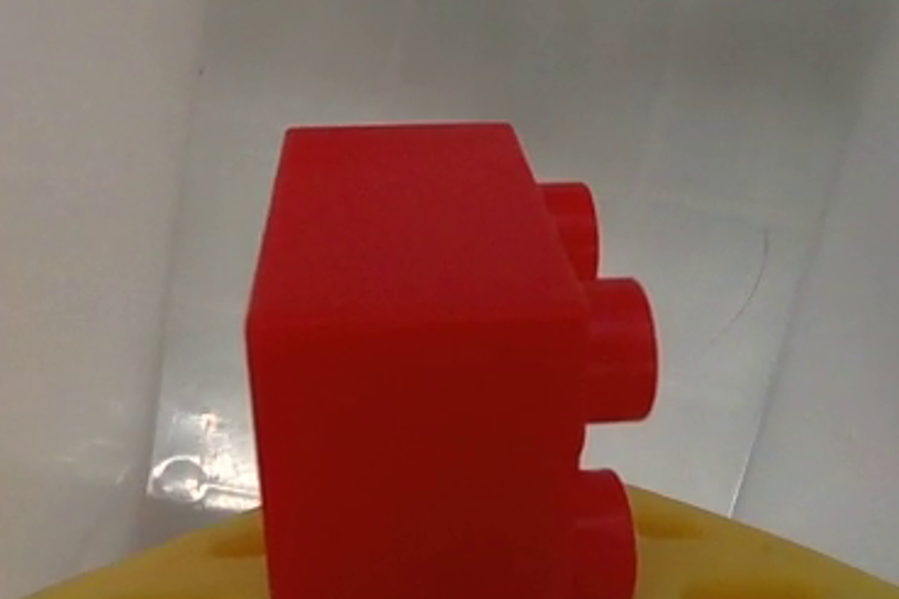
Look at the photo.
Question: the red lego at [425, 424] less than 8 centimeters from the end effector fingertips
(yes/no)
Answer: Yes

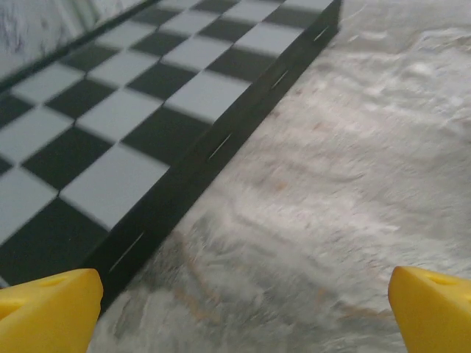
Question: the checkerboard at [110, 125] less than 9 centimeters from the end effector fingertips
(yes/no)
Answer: No

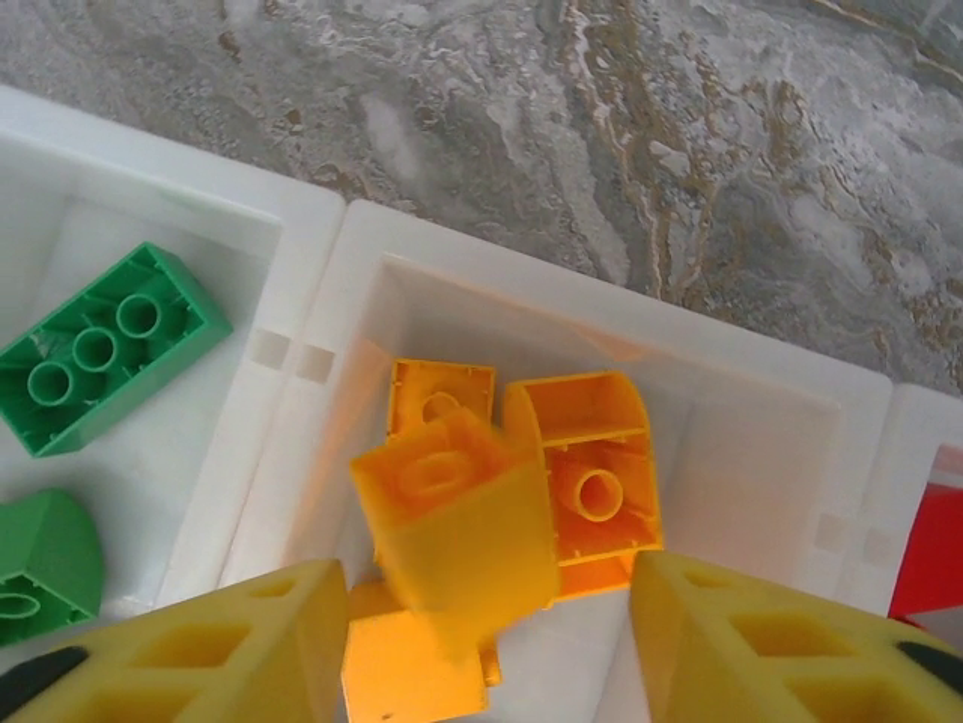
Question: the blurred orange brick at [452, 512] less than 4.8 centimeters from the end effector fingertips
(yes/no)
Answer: Yes

